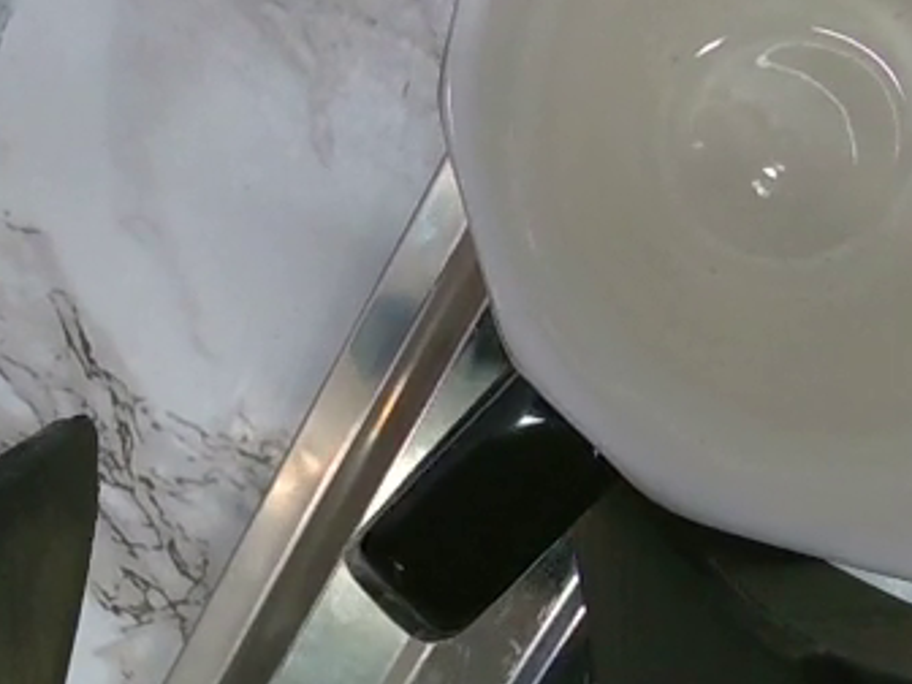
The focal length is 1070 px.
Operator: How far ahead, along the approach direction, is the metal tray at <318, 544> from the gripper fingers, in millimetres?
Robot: 27 mm
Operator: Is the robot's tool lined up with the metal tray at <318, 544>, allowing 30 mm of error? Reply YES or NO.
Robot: NO
